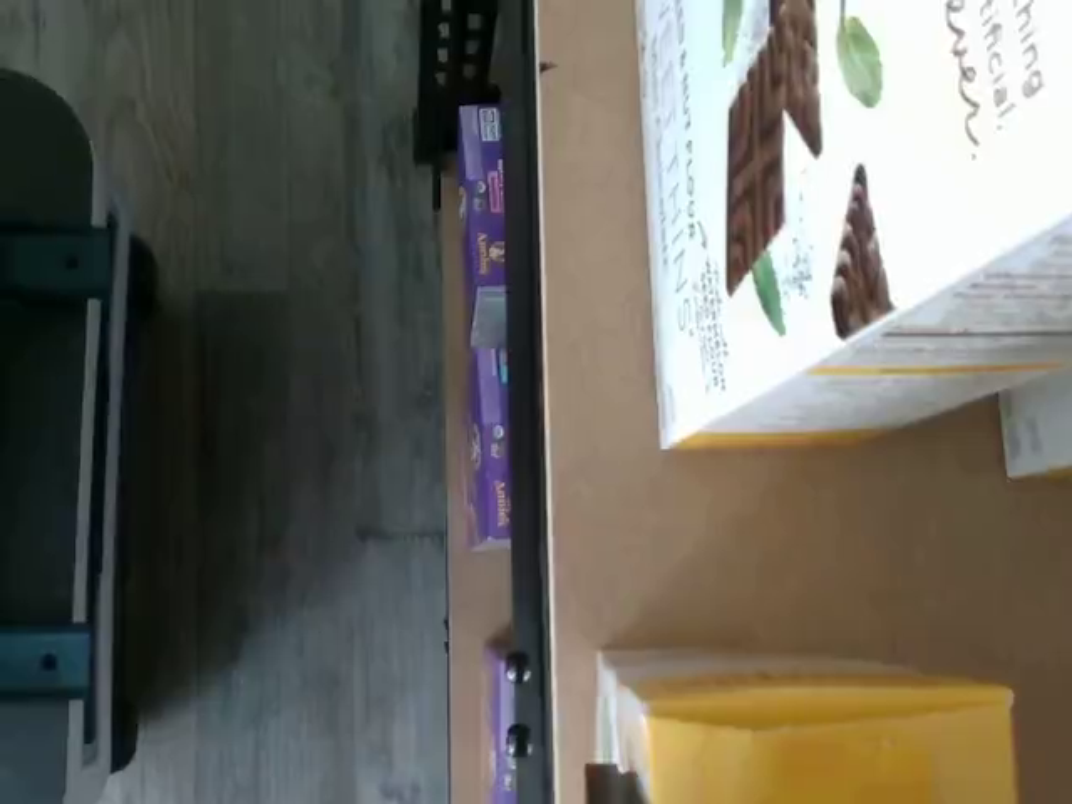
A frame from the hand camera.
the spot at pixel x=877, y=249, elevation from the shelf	128 millimetres.
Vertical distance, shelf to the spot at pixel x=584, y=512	0 millimetres.
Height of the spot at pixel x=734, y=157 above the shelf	79 millimetres.
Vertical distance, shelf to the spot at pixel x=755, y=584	0 millimetres.
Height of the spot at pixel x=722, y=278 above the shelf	66 millimetres.
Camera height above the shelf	252 millimetres.
